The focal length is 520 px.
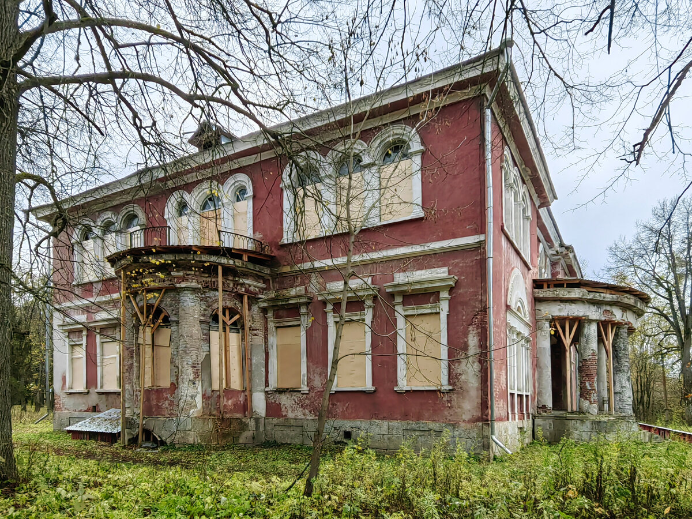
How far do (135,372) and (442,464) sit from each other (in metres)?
9.57

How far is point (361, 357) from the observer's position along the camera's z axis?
1258 centimetres

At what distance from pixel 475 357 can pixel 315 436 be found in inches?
230

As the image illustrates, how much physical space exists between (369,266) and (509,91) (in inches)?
319

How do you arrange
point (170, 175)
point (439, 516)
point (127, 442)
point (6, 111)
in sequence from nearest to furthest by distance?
1. point (439, 516)
2. point (6, 111)
3. point (170, 175)
4. point (127, 442)

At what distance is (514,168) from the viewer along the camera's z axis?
47.7 feet

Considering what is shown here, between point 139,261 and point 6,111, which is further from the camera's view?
point 139,261

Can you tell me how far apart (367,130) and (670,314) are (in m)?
22.7

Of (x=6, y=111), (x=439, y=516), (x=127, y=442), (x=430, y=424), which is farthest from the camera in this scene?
(x=127, y=442)

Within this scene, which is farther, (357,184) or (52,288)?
(357,184)

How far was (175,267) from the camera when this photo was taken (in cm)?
1333

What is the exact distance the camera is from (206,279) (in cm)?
1347

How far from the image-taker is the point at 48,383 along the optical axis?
2125cm

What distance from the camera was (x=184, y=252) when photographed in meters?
13.2

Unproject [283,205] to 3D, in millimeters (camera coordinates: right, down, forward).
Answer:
(-1738, -1514, 14570)

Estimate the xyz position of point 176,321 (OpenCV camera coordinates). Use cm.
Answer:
(-432, 158, 1340)

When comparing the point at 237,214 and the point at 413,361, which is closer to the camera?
the point at 413,361

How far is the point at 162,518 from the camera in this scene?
203 inches

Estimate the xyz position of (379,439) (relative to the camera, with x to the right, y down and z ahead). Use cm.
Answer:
(77, 408, 1191)

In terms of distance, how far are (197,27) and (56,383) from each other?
17.2m

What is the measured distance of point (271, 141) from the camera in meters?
7.36

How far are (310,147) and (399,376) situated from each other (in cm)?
665

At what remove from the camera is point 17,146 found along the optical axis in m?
7.91
